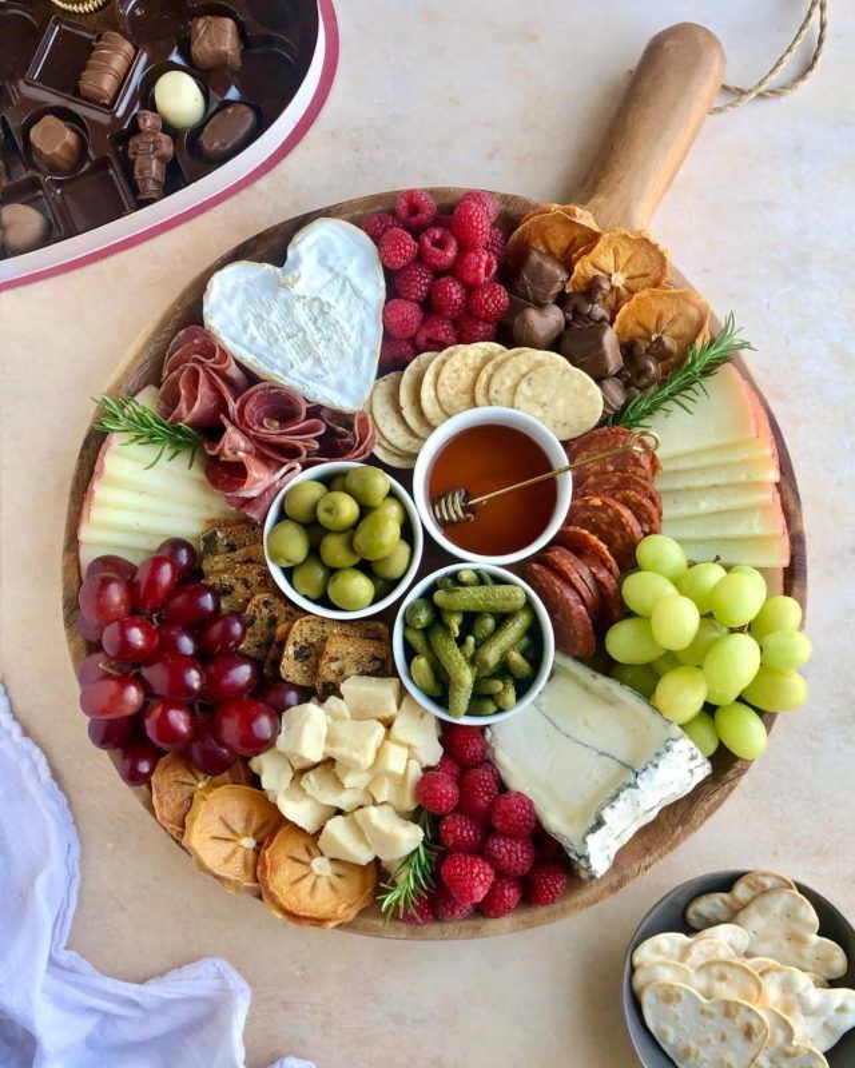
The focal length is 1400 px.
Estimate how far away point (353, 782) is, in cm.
70.8
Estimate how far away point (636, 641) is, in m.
0.71
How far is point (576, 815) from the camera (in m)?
0.71
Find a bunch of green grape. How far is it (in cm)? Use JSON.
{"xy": [710, 646], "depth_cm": 71.6}
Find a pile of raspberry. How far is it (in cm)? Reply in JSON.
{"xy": [482, 839], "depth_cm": 71.7}
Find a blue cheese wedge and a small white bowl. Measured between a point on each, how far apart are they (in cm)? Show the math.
Blue cheese wedge: pixel (595, 762), depth ≈ 71.0 cm
Small white bowl: pixel (433, 704), depth ≈ 71.9 cm
Offset in the image plane ≈ 8.7 cm
Depth offset = 71.9 - 71.0 = 0.9 cm
Distance = sqrt(offset in the image plane^2 + depth offset^2) = sqrt(8.7^2 + 0.9^2) = 8.7 cm
